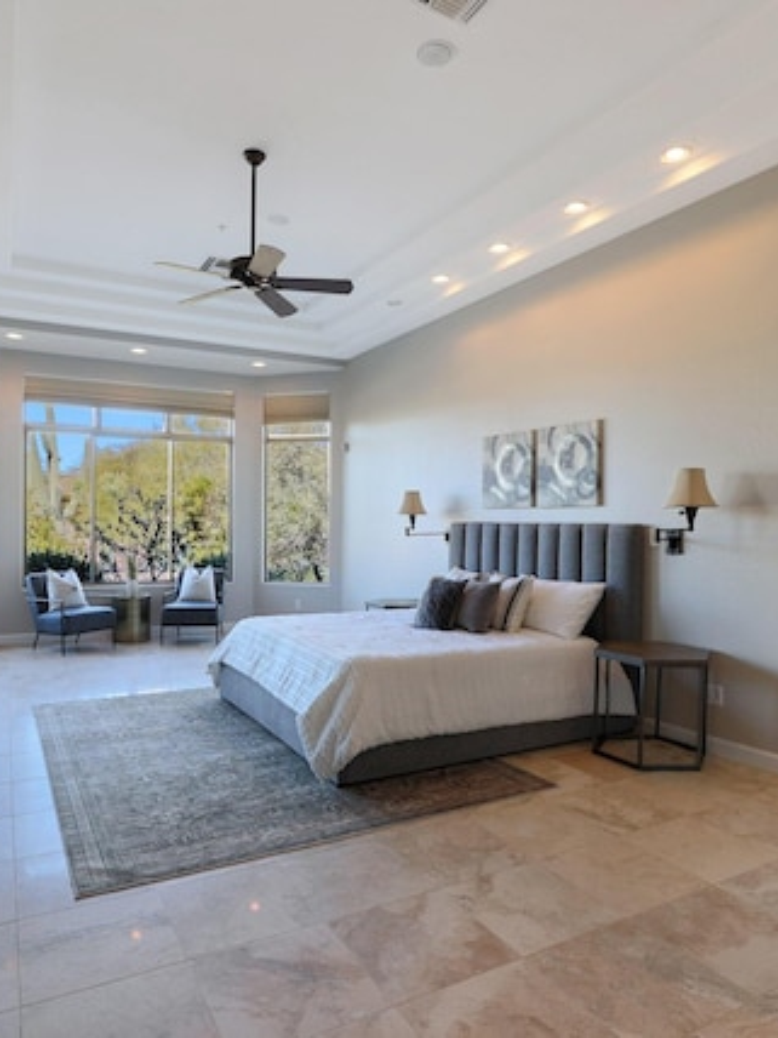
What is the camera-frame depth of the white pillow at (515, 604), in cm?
480.1
